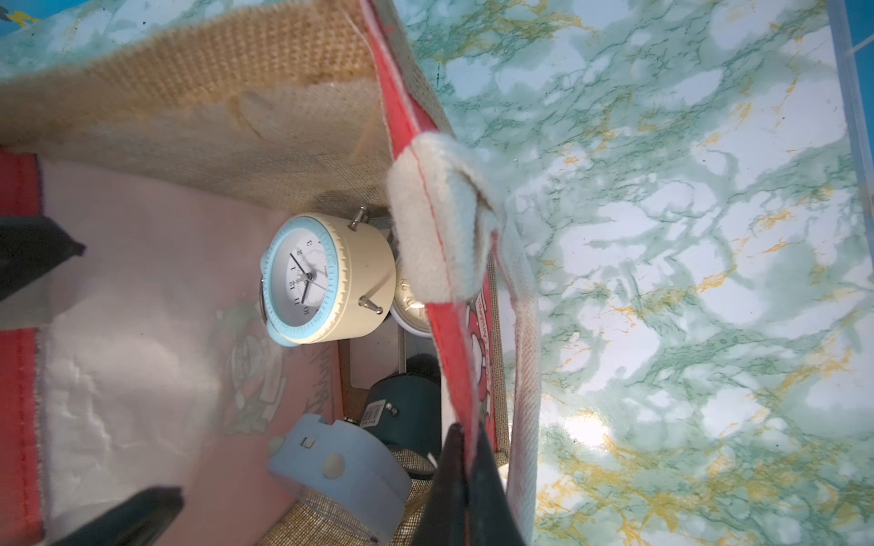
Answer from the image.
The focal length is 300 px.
end effector to the clock seen at (326,260) axial (millimetres): 120
side offset the clock seen at (326,260) (millimetres; use signs: + is right): -85
